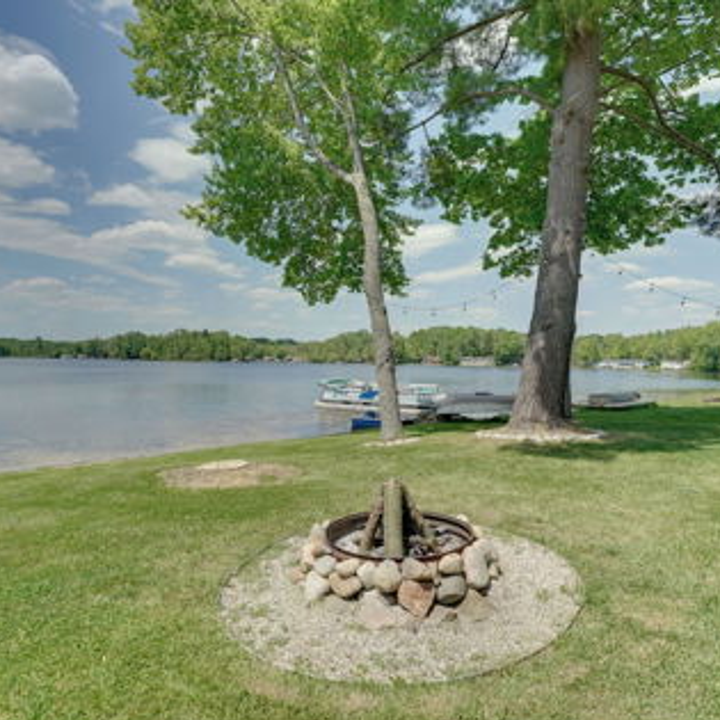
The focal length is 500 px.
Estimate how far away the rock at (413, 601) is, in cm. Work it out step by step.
Edges: (396, 598), (434, 598)
Actual span ~ 29.5 cm
Span in pixels = 434 - 396 = 38 px
Distance = focal length * actual span / span in pixels = 500 * 29.5 / 38 = 388.2 cm
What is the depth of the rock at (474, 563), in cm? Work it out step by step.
Edges: (473, 543), (483, 590)
Actual span ~ 38.3 cm
Span in pixels = sqrt((483 - 473)**2 + (590 - 543)**2) = 48 px
Distance = focal length * actual span / span in pixels = 500 * 38.3 / 48 = 399.0 cm
